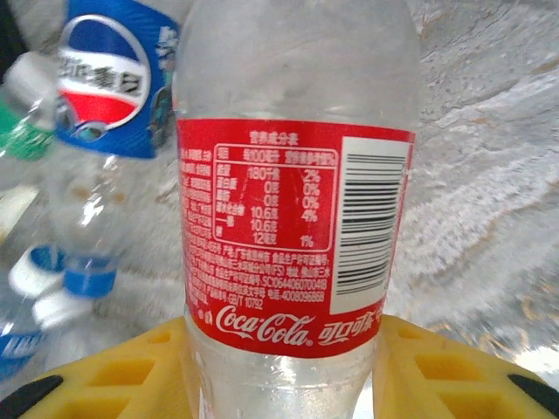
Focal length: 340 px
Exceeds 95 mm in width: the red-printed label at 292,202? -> no
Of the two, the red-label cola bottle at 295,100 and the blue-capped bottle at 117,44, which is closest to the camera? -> the red-label cola bottle
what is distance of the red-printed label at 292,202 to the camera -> ~59 mm
